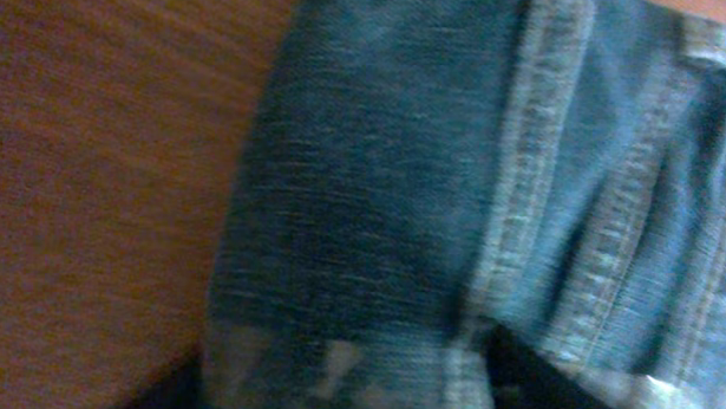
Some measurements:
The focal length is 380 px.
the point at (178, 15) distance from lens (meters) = 0.115
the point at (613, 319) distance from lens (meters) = 0.136
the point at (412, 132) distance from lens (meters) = 0.110
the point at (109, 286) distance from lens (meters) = 0.100
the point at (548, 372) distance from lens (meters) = 0.066
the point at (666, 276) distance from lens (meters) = 0.150
